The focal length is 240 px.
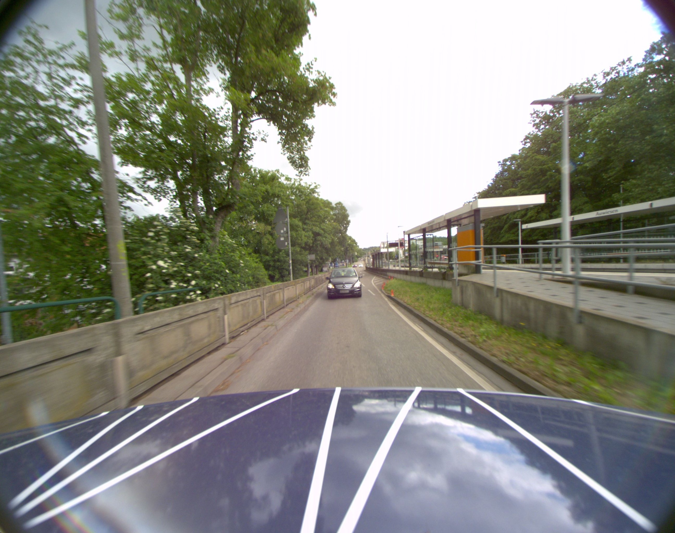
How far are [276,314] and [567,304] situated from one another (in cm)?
719

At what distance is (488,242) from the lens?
39.3 m

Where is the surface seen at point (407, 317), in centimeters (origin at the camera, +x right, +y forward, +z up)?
(225, 782, -158)

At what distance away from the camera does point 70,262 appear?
7.04 metres

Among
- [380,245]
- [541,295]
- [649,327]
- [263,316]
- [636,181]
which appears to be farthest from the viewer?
[380,245]

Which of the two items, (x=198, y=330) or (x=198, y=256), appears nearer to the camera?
(x=198, y=330)

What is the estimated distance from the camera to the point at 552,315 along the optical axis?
377cm

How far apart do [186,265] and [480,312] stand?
9.04m

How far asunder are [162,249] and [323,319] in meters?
5.53

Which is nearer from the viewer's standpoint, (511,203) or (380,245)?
(511,203)

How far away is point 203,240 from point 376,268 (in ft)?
111

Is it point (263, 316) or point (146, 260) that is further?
point (146, 260)

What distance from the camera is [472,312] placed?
6.13 m

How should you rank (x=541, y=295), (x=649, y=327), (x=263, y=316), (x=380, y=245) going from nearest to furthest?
(x=649, y=327)
(x=541, y=295)
(x=263, y=316)
(x=380, y=245)

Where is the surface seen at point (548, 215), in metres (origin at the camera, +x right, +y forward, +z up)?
(25.27, 28.54, 6.51)

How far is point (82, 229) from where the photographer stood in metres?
7.90

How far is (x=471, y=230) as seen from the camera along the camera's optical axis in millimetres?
8945

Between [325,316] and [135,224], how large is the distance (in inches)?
301

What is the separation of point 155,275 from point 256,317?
3.73m

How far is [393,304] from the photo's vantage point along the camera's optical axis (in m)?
10.1

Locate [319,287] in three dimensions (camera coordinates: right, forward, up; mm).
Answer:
(-1551, 18896, -1442)

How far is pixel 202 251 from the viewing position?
899 cm

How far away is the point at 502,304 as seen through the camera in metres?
4.91
